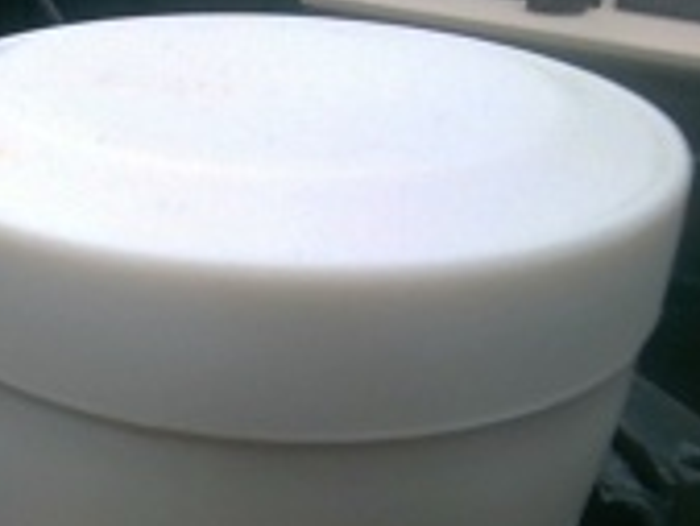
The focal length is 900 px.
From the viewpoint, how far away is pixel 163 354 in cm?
4.9

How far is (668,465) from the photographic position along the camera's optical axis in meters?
0.079

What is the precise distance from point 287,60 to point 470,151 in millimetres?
20

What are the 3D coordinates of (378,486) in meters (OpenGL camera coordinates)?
(0.002, -0.013, -0.055)

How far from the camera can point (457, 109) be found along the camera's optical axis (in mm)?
71

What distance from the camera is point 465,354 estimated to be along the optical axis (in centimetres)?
5.3

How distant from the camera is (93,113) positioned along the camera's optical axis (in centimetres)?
6.3

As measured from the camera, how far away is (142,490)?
53 millimetres

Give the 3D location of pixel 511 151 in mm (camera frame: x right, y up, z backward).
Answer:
(10, 7, -65)

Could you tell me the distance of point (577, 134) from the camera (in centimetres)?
6.9

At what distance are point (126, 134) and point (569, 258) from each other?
0.029 metres

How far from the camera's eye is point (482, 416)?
0.055 meters

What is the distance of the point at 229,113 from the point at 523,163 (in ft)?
0.067

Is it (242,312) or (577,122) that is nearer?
(242,312)

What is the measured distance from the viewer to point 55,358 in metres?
0.050

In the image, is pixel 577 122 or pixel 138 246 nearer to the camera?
pixel 138 246

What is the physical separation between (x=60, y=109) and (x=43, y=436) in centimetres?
2.4

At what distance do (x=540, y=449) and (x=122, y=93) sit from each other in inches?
1.52

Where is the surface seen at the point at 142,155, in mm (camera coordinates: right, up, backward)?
(-14, 7, -58)

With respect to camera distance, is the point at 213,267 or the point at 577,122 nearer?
the point at 213,267
